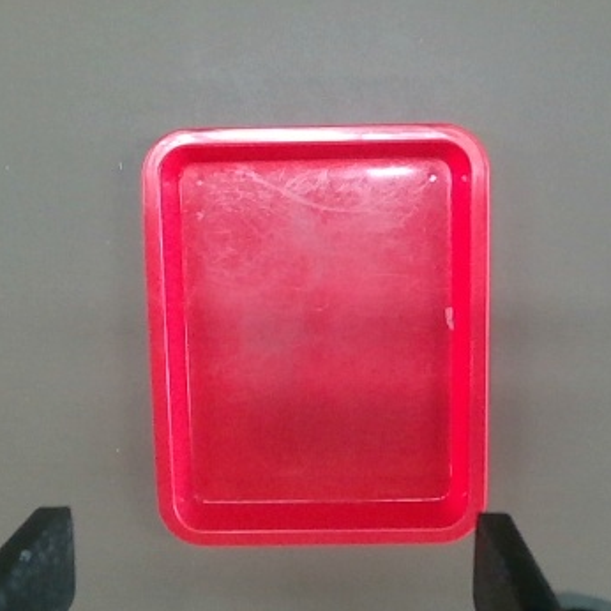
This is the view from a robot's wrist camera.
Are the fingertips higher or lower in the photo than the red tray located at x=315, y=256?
lower
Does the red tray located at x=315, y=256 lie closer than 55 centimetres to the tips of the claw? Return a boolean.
true
